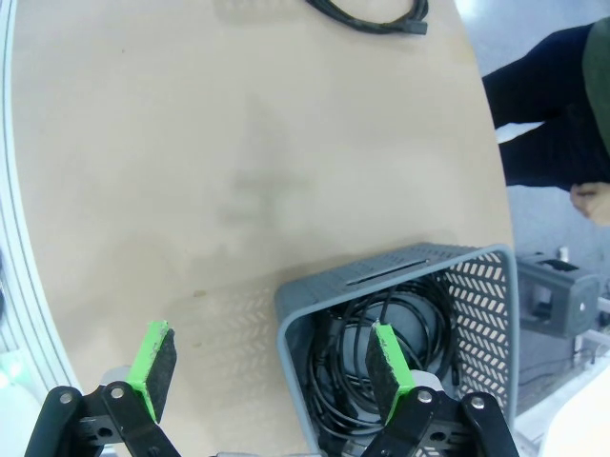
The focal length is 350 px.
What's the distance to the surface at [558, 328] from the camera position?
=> roughly 113.5 cm
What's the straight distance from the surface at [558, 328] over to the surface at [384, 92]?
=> roughly 134.2 cm
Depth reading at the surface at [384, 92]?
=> roughly 37.0 cm
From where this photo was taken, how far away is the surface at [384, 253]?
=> roughly 38.5 cm
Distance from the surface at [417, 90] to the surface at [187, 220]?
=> roughly 30.3 cm
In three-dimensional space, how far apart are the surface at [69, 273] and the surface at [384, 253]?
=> roughly 35.8 cm
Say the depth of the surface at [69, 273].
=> roughly 32.4 cm
